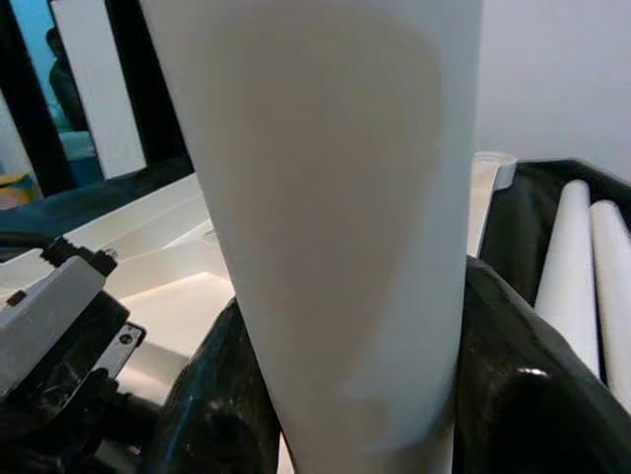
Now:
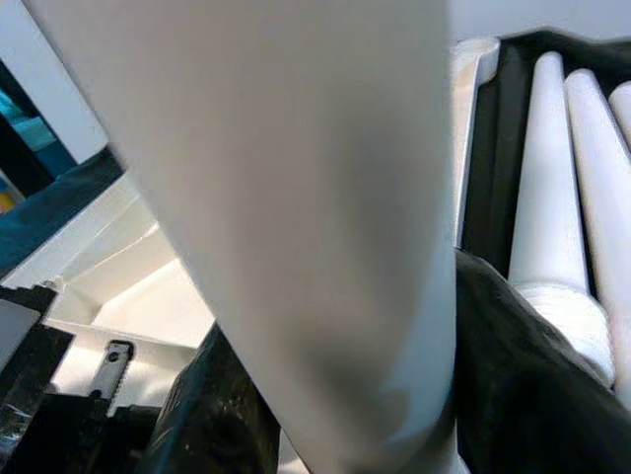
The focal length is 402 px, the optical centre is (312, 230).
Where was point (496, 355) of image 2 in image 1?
on the gripper
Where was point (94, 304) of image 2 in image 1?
hidden
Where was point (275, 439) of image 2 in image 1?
on the gripper
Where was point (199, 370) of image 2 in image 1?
on the gripper
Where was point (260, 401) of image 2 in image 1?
on the gripper
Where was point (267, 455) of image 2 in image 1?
on the gripper
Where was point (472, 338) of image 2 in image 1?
on the gripper
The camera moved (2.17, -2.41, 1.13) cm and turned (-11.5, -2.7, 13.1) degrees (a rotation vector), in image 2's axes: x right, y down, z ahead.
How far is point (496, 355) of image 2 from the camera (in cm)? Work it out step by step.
Match in image 1: it moves with the camera, so can't triangulate
Estimated depth ~ 5.8 cm
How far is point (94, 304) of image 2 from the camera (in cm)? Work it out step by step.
Match in image 1: hidden, so can't triangulate
Estimated depth ~ 31.1 cm
